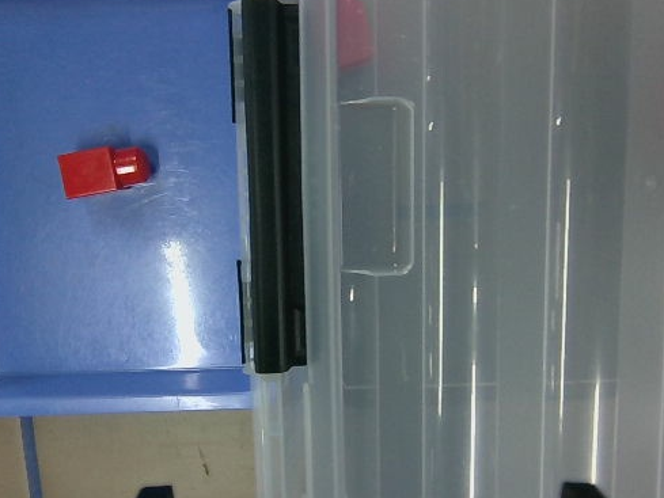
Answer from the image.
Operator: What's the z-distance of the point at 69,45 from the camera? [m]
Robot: 0.458 m.
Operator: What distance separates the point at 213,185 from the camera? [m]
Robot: 0.473 m.
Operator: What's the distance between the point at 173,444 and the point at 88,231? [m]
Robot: 0.180 m.
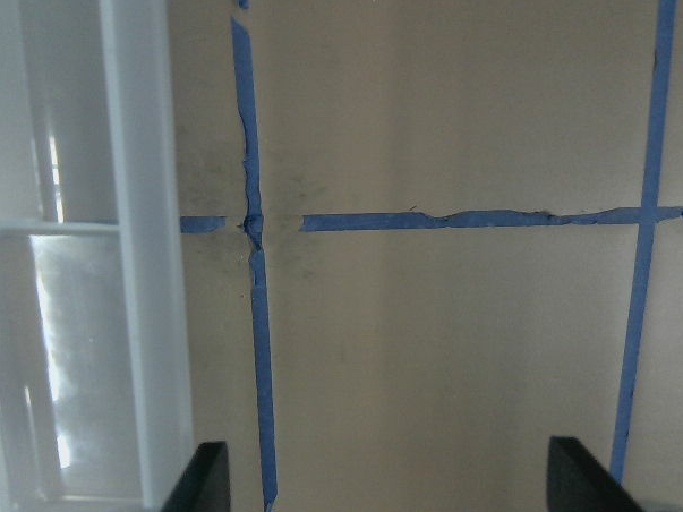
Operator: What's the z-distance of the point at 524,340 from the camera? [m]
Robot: 0.336 m.
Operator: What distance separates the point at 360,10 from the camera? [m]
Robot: 0.289 m.
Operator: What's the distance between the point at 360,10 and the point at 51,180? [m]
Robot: 0.203 m.
